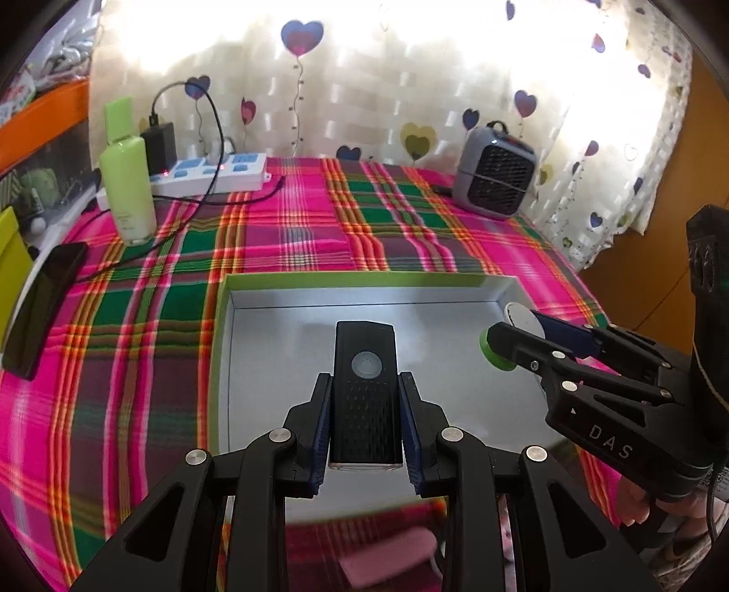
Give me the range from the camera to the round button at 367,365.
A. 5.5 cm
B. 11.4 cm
B.
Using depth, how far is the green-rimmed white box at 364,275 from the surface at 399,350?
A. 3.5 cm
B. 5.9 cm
B.
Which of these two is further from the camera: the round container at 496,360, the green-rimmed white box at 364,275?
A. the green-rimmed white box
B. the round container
A.
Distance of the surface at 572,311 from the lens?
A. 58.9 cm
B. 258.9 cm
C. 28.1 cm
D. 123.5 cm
C.
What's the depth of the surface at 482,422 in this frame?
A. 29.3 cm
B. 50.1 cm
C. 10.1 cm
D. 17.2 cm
D.
